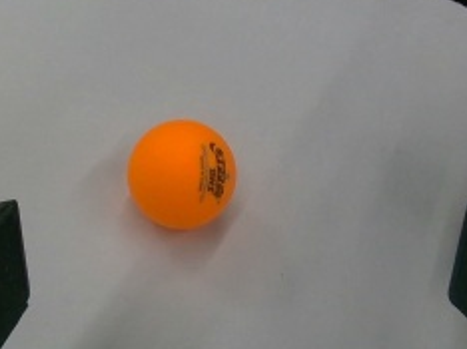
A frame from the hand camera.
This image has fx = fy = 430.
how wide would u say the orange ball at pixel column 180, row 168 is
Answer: ~3.8 centimeters
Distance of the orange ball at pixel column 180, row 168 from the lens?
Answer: ~14.4 centimeters
